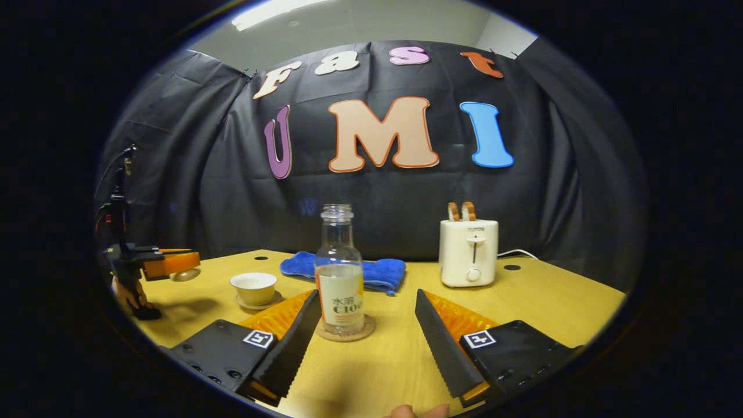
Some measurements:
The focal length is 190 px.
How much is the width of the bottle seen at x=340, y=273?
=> about 5.8 cm
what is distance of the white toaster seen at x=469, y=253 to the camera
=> about 34.7 cm
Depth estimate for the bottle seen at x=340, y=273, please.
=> about 20.3 cm
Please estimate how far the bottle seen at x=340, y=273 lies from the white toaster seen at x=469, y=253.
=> about 28.1 cm
